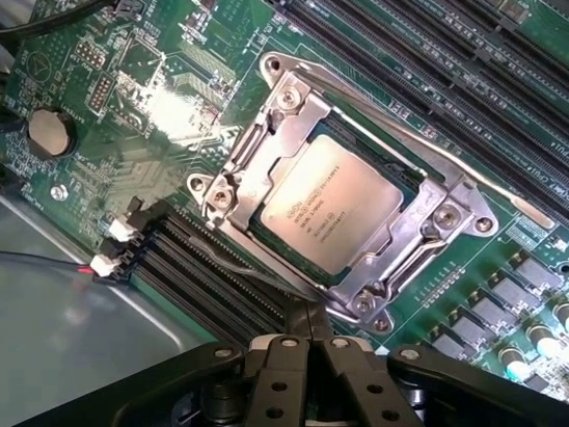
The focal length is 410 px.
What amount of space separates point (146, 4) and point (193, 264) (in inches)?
4.19

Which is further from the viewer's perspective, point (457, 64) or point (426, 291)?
point (426, 291)

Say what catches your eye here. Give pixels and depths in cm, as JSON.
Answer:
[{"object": "cpu", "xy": [330, 210], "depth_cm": 15.3}, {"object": "socket", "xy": [358, 204], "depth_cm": 15.0}]

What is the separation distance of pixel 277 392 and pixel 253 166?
89 mm

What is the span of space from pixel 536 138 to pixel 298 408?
0.11 m

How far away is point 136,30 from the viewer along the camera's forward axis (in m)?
0.16

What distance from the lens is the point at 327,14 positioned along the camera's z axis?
13.7 centimetres

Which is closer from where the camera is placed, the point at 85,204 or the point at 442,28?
the point at 442,28

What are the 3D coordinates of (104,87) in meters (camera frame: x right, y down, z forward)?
(-0.075, -0.052, 0.167)

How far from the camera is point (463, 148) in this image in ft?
0.46

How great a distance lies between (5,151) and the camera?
0.19 m

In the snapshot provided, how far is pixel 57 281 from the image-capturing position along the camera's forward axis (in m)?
0.17

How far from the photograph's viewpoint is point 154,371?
95mm

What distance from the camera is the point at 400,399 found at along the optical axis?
0.277 ft

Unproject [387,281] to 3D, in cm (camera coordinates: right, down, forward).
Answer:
(3.9, 2.6, 15.7)

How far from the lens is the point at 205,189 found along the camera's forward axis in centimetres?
16.9

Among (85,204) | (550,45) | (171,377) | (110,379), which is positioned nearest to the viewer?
(171,377)

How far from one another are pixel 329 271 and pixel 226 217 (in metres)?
0.05
